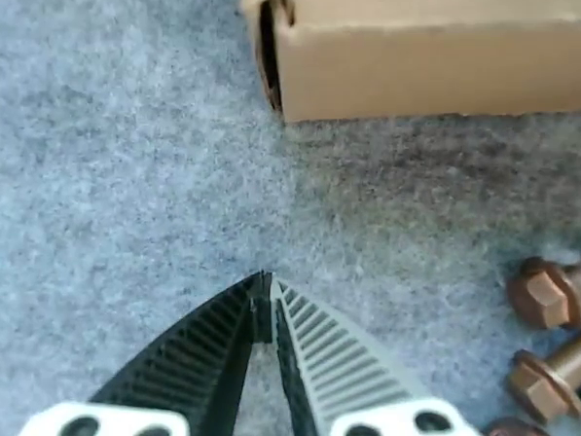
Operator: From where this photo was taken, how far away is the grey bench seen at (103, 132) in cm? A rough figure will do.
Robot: Approx. 12 centimeters.
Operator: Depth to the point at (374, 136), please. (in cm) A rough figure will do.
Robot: Approx. 12 centimeters.
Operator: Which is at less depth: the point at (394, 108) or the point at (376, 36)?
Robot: The point at (376, 36).
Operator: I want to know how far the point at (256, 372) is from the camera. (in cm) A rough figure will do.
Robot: Approx. 12 centimeters.
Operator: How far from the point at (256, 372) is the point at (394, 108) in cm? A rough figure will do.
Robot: Approx. 8 centimeters.
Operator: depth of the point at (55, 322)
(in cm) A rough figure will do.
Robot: Approx. 12 centimeters.
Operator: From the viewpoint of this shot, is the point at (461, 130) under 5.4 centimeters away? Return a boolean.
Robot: False
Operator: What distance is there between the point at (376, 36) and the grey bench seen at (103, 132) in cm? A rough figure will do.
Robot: Approx. 9 centimeters.
